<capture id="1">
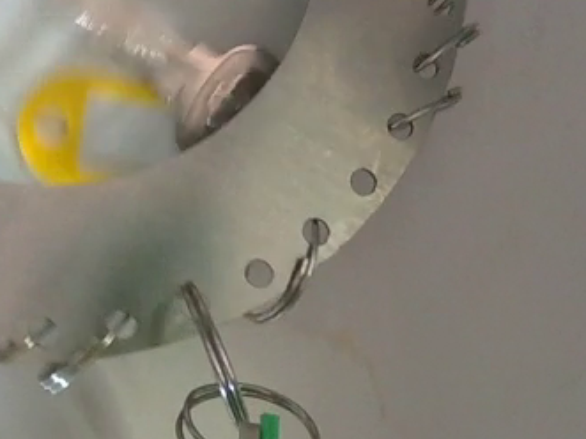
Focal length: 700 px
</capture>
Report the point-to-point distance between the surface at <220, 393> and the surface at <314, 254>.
About 3.8 cm.

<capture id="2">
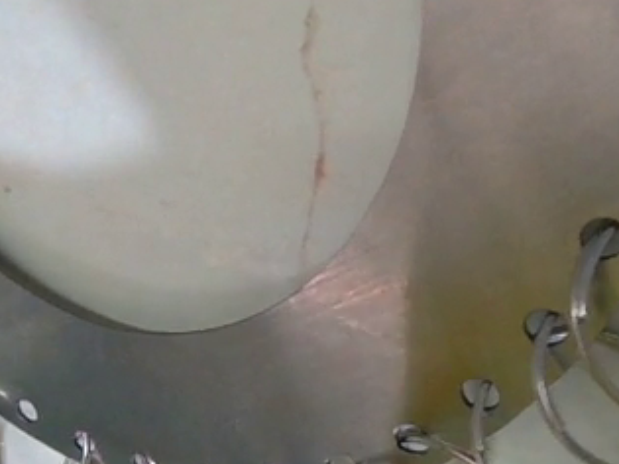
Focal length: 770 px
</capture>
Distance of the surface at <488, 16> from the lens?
About 7.5 cm.

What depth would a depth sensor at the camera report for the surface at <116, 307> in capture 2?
About 11.4 cm.

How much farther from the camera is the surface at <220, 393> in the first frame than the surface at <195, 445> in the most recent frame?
2.9 cm.

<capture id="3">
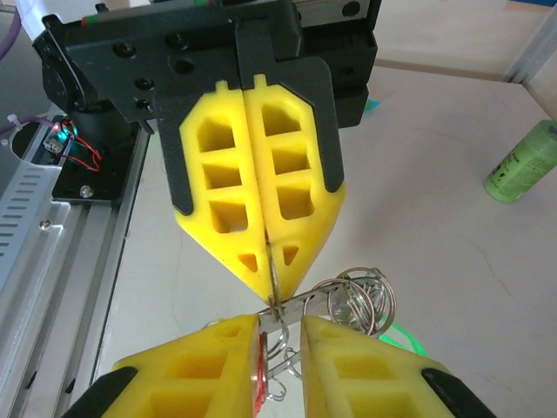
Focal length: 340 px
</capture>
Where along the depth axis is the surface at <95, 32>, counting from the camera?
About 9.9 cm.

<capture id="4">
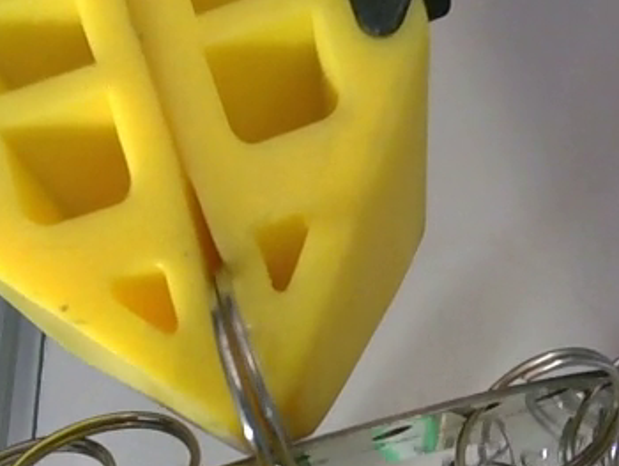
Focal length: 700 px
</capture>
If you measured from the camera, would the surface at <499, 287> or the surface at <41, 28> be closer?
The surface at <41, 28>.

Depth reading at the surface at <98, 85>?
About 6.4 cm.

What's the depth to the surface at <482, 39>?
About 43.0 cm.

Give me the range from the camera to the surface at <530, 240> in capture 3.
About 43.5 cm.

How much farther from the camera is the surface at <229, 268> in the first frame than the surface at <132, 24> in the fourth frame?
5.8 cm.

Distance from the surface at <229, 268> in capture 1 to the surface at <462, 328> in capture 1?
About 6.0 cm.

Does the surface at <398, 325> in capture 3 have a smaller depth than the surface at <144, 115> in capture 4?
No.

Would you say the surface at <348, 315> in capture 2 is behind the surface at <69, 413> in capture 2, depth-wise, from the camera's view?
No.

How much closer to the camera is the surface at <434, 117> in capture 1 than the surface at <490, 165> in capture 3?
38.7 cm.

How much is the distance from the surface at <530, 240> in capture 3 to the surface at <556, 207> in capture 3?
About 9.7 cm.

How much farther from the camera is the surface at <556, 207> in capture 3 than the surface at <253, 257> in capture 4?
42.2 cm.

